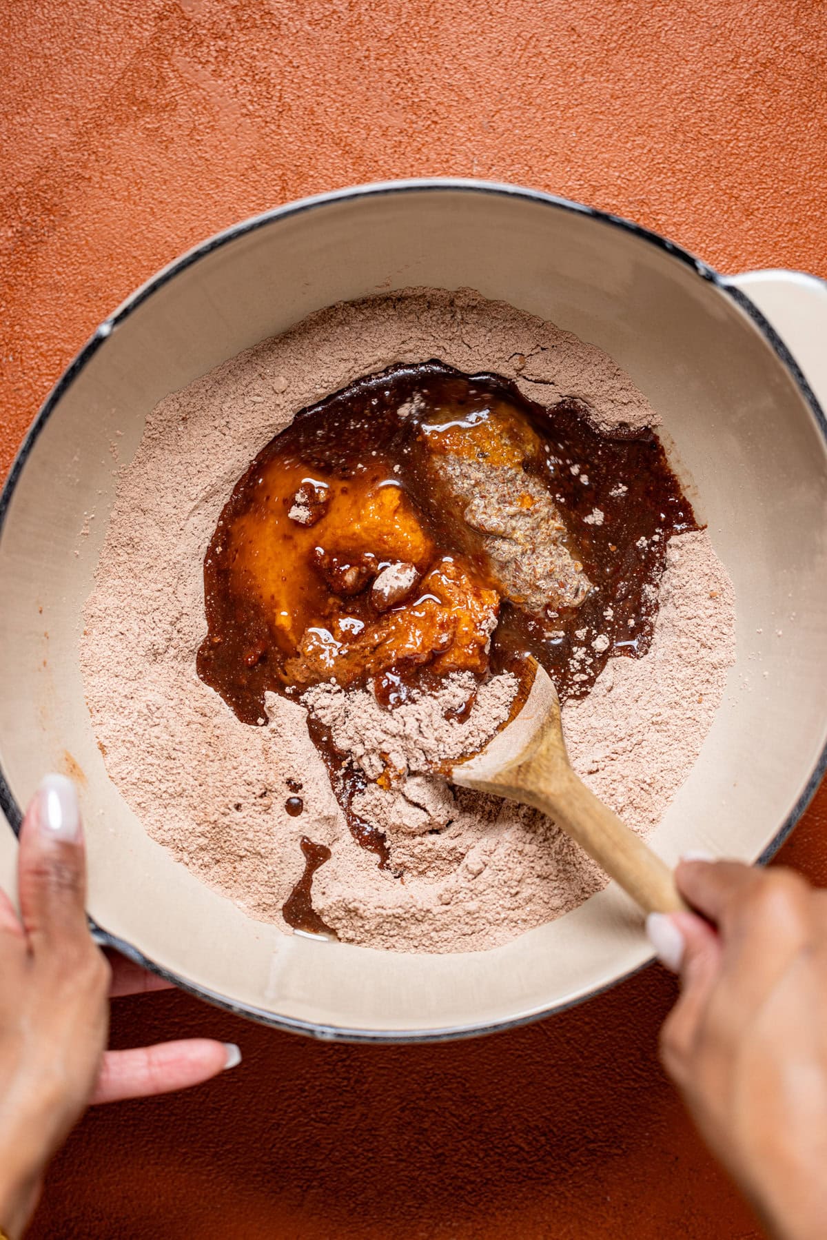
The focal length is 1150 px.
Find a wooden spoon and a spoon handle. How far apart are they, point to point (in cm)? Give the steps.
Wooden spoon: pixel (567, 796), depth ≈ 36.4 cm
Spoon handle: pixel (610, 842), depth ≈ 35.0 cm
Difference across the image ≈ 1.6 cm
Depth difference = 36.4 - 35.0 = 1.4 cm
Distance = sqrt(difference across the image^2 + depth difference^2) = sqrt(1.6^2 + 1.4^2) = 2.1 cm
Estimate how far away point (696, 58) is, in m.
0.402
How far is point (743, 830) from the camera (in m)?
0.368
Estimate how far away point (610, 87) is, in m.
0.401
